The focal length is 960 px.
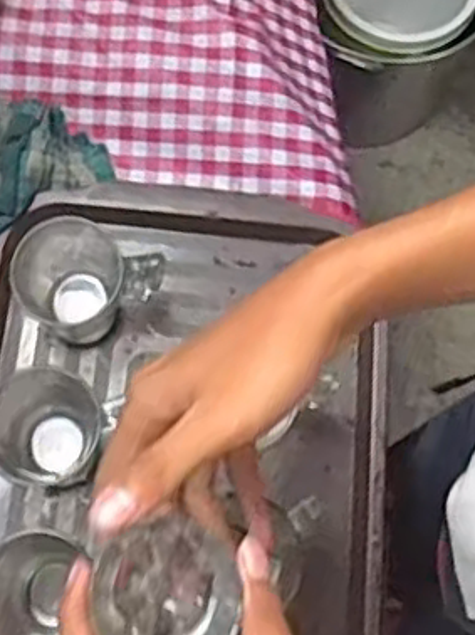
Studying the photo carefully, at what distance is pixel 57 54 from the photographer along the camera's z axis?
75.8 centimetres

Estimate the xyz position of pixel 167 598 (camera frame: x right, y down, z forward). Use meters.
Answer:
(-0.030, 0.115, 0.417)

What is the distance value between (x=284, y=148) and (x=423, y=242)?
1.279ft

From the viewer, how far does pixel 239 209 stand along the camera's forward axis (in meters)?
0.756

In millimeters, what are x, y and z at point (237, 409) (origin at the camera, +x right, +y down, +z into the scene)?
(0, 35, 385)

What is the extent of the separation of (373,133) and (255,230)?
917 millimetres

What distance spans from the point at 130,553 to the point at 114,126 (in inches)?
17.30

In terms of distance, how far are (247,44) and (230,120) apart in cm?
6.8

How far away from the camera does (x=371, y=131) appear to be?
1616mm

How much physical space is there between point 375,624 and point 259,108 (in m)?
0.385

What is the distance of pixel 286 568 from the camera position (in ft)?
1.975

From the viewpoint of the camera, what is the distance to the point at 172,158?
30.39 inches

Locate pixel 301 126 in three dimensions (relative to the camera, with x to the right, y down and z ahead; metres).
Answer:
(0.053, -0.157, 0.778)

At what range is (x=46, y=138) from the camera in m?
0.734

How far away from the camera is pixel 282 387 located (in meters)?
0.390

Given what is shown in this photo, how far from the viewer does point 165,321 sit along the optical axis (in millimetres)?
744

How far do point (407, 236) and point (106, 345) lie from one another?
390mm

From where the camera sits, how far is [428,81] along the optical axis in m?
1.611
